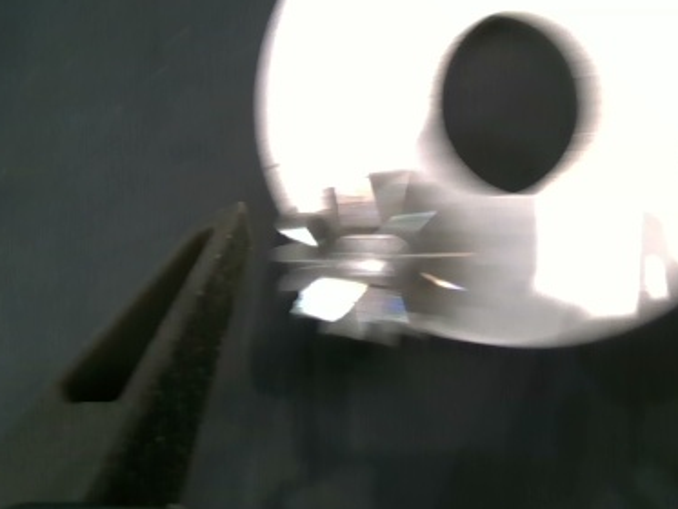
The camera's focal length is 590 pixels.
Checking: how far is the surface at (393,193) from my camera right now? Report lengths in millimetres. Roughly is fine.
170 millimeters.
Straight-line distance, the surface at (215,109) to the surface at (97,500)? Report lengths in millimetres. Roughly is fine.
137 millimeters.
Find out if the surface at (558,119) is farther than 270 millimeters from the camera
No.
which of the surface at (671,199) and the surface at (97,500) does the camera see from farther away
The surface at (671,199).
